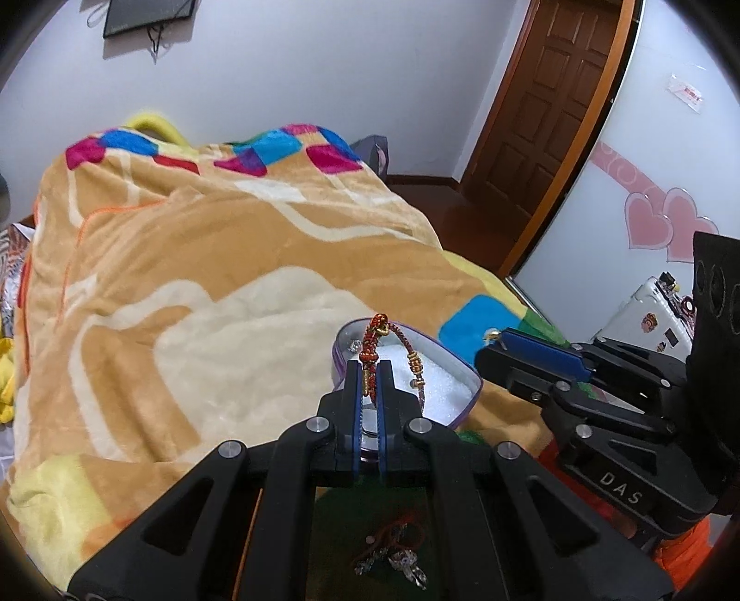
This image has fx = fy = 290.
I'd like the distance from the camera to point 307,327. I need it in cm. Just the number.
21.7
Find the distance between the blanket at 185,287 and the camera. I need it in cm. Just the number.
19.7
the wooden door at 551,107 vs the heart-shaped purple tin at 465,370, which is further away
wooden door
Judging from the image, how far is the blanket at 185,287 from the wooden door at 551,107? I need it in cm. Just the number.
200.0
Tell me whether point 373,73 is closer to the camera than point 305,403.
nope
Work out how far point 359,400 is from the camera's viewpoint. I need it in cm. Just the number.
9.2
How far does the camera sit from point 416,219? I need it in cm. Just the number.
54.1
